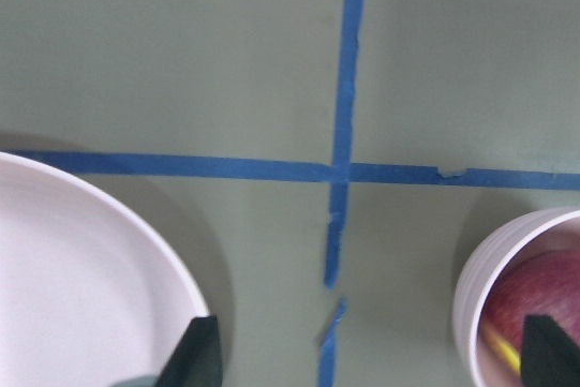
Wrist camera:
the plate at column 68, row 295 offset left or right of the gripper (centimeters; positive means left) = 13.7
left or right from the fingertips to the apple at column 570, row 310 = right
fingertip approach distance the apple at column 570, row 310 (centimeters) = 8.1
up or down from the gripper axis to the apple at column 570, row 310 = down
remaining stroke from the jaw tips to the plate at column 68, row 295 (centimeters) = 6.9
